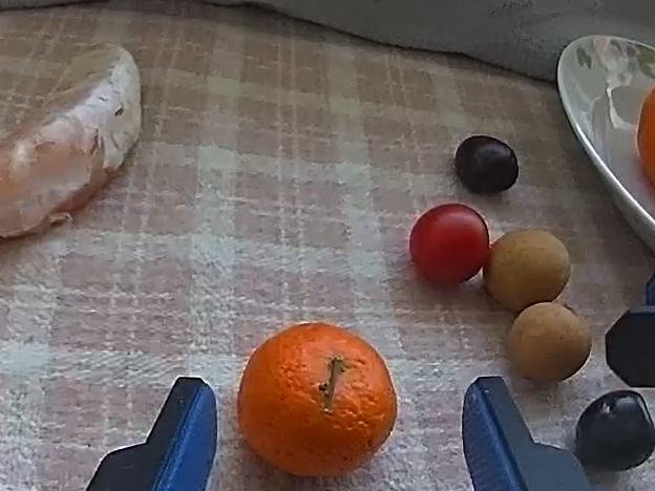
Is the width of the cherry tomato at (448, 236) above 60mm? Answer yes or no.
Answer: no
Give me the depth of the floral white plate at (606, 76).
Answer: 294mm
What's the range from the camera to the cherry tomato at (448, 236)?
Answer: 195mm
